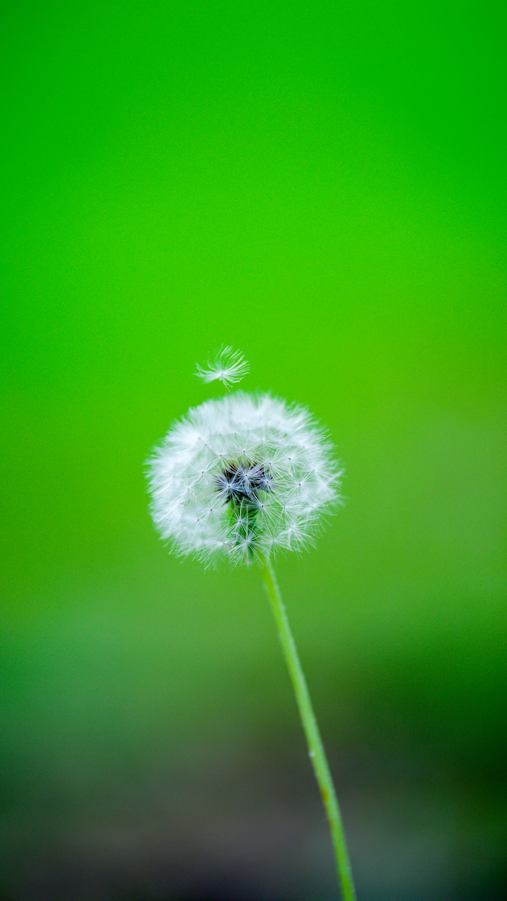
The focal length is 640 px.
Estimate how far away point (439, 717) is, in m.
0.219
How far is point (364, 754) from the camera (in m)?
0.222
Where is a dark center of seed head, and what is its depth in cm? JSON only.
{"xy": [244, 482], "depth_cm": 13.0}
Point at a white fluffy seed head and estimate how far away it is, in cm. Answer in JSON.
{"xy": [242, 479], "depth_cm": 13.0}
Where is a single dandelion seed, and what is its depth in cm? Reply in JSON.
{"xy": [224, 368], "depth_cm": 15.8}
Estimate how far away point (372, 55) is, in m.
0.220
